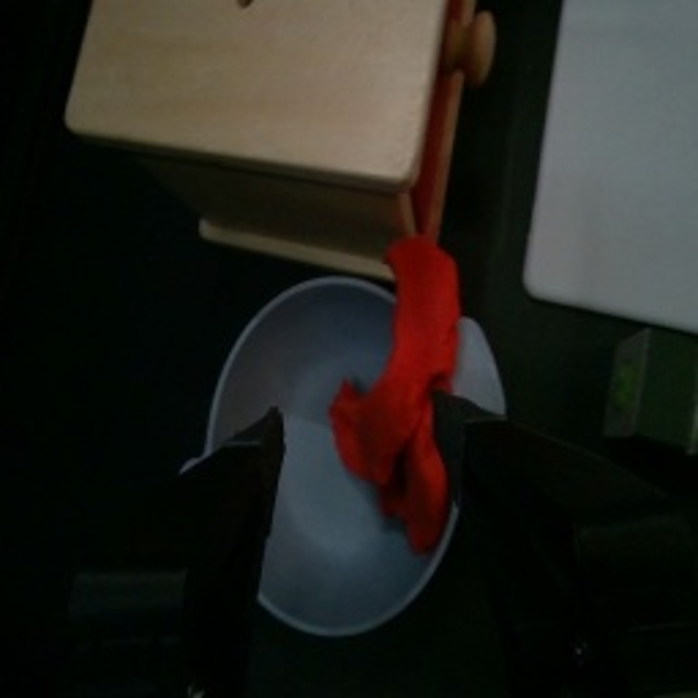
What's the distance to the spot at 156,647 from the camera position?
6.9 cm
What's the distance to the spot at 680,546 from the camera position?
7.1 cm
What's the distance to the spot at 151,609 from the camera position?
6.9 cm
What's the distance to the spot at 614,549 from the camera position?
7.1 cm
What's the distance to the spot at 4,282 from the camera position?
33.1 cm
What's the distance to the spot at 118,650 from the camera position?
6.8 cm
